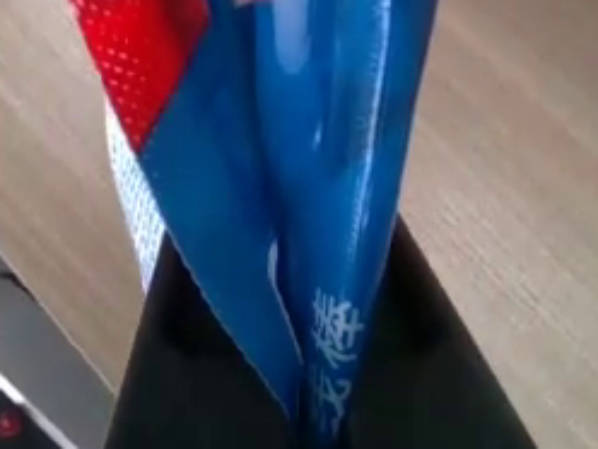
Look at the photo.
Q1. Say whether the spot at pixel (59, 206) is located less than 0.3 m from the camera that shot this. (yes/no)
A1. no

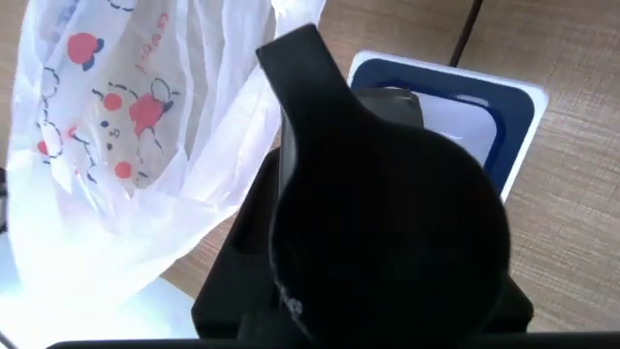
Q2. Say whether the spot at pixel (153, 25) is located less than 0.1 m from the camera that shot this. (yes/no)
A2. no

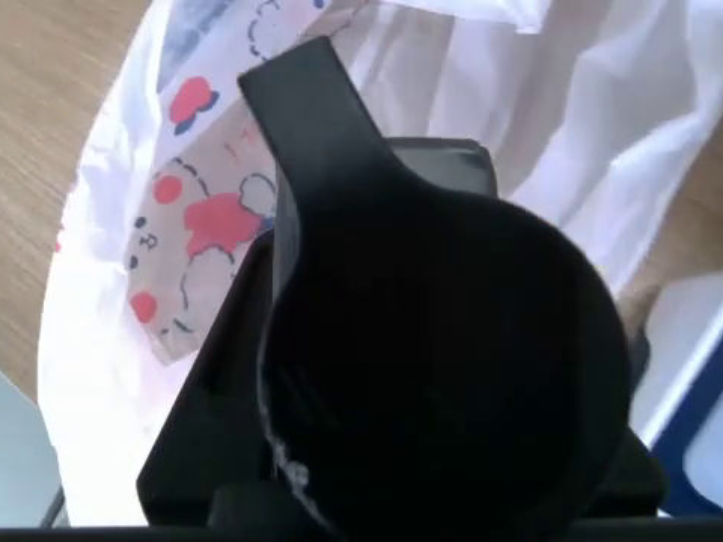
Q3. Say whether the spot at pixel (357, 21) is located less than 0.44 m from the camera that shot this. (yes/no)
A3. yes

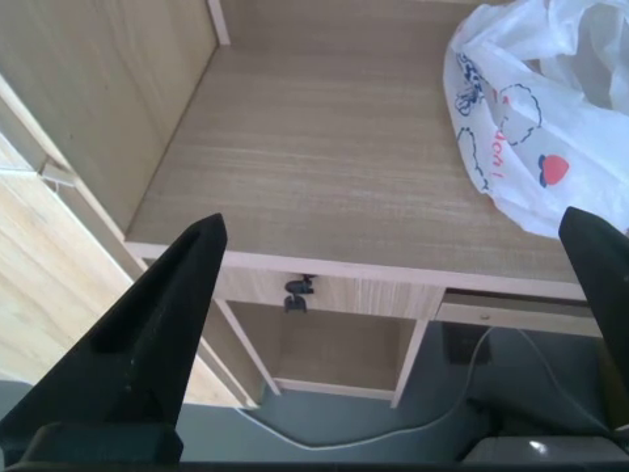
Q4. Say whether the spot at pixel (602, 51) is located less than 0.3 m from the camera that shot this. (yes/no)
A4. no

